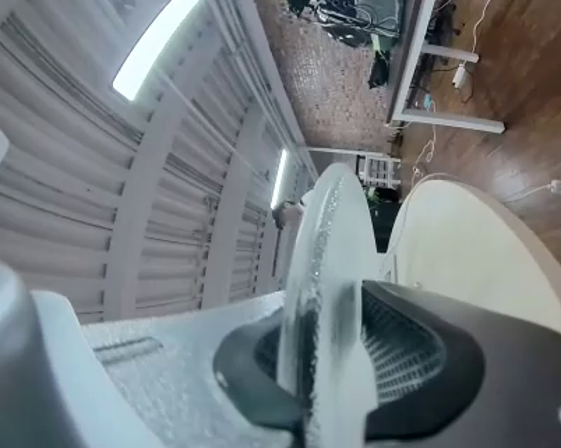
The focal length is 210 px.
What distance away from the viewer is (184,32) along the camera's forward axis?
1785 millimetres

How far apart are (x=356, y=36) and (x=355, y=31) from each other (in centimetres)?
3.5

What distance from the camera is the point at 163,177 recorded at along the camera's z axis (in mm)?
2231

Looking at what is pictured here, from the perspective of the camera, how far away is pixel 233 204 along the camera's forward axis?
3117 mm

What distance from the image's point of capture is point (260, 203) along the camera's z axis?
14.555ft

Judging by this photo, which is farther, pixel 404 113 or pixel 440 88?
pixel 440 88

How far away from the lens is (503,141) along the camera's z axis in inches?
25.06

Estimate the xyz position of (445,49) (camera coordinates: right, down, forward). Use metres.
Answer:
(1.009, -1.140, 0.774)

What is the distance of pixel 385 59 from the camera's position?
78.2 centimetres

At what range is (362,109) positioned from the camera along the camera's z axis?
3091mm

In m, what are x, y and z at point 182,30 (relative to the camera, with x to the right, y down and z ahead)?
(-1.248, -1.944, 1.737)

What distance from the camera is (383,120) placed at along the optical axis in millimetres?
3192

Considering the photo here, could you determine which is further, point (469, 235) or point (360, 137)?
point (360, 137)

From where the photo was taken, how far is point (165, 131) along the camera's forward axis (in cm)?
176.9

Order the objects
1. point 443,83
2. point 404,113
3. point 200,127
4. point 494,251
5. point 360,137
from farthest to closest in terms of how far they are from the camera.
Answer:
point 360,137
point 200,127
point 443,83
point 404,113
point 494,251

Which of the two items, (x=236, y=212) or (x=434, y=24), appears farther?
(x=236, y=212)

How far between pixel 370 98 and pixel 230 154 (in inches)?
95.14

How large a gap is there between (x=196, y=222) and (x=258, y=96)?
1974mm

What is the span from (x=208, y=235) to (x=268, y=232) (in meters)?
1.795

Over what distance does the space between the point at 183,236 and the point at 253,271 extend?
212.8 cm

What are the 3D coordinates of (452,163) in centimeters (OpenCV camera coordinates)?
(139.3, -45.6, 128.1)

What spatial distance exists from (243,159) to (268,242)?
2228 mm

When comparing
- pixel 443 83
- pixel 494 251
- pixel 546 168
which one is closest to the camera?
pixel 494 251
